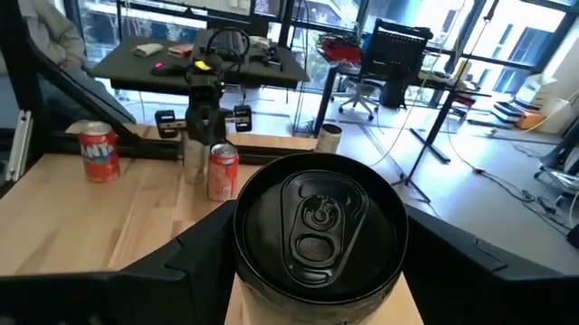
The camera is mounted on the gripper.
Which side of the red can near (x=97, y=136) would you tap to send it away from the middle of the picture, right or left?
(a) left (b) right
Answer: b
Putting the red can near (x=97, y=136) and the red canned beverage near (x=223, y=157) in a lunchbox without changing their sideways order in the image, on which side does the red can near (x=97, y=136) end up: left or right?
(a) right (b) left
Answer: b
